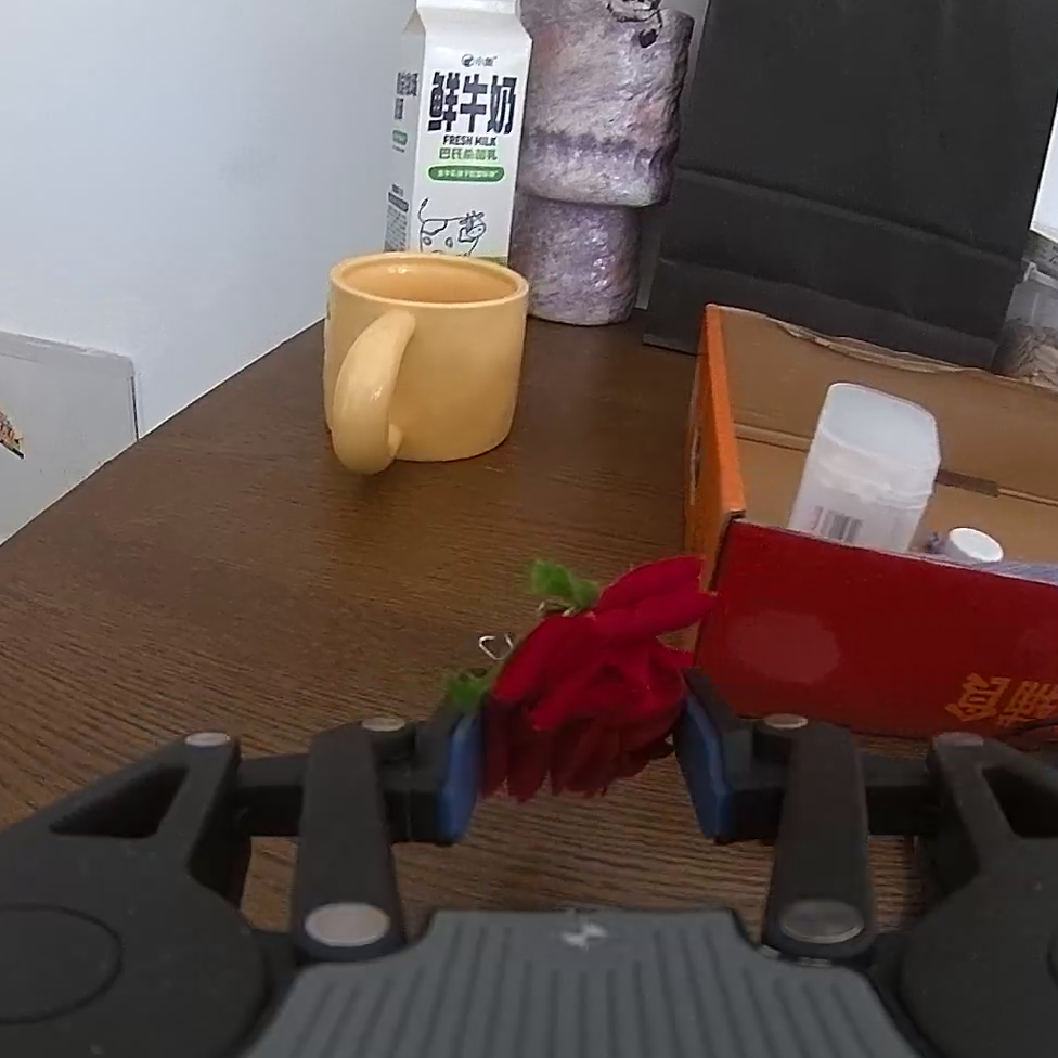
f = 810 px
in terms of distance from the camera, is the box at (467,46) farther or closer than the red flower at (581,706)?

Farther

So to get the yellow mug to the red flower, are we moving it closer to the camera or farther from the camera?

Closer

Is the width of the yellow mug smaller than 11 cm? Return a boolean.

True

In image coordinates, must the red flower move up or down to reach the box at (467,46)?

Up

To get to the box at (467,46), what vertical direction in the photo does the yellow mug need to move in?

Up

